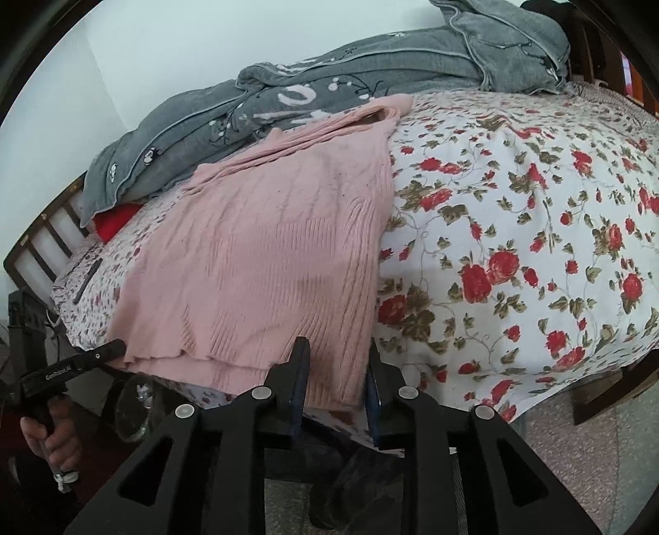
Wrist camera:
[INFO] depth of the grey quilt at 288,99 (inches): 19.7
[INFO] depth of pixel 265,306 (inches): 6.0
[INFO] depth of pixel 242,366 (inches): 5.5
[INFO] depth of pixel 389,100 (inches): 10.8
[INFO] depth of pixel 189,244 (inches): 8.9
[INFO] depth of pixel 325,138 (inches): 10.9
